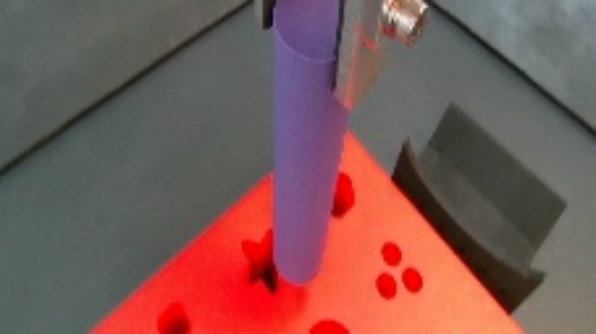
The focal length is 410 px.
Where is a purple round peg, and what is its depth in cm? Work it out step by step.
Position in the image: (308, 124)
Endpoints: (274, 131), (345, 131)
Apparent span = 345 − 274 = 71 px
Actual span ≈ 3.2 cm
Distance from the camera = focal length × actual span / apparent span = 410 × 3.2 / 71 = 18.5 cm
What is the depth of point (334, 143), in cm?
18.9
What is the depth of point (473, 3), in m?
0.50
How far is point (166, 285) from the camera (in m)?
0.28
